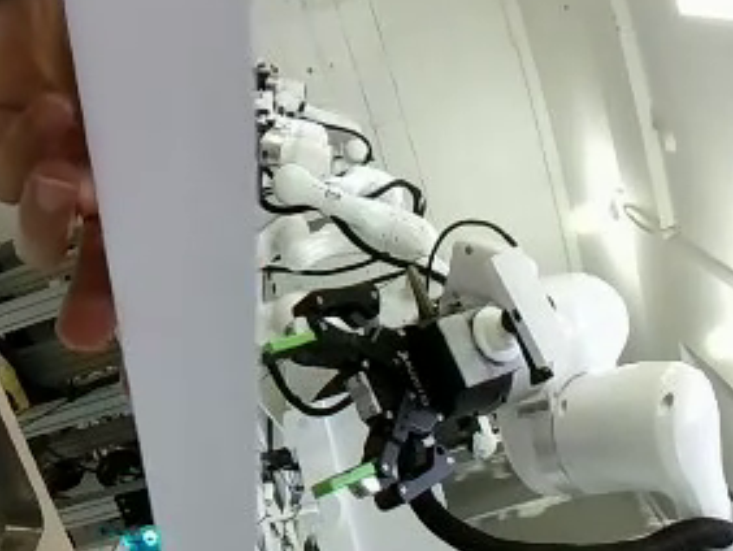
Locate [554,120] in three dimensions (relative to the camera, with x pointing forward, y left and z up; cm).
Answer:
(509.9, -104.9, 86.0)

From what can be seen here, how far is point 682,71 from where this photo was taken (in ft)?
12.42

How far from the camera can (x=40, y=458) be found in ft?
8.39

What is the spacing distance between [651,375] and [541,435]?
0.10 metres

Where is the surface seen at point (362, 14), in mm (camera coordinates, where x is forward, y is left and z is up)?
(4896, -6, 1393)

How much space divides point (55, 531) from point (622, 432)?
0.54 m

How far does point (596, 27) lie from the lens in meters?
4.38

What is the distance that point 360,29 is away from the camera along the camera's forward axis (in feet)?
16.12

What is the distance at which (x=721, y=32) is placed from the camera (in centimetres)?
339.3

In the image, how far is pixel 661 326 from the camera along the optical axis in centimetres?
460.4

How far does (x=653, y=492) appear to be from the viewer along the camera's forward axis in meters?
0.69

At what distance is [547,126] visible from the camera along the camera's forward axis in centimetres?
514.7

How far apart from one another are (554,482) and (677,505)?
103mm

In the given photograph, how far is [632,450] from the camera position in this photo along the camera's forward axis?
0.68 m

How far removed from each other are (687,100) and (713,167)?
11.94 inches

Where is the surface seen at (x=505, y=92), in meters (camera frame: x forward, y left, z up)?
(5.077, -0.774, 1.007)
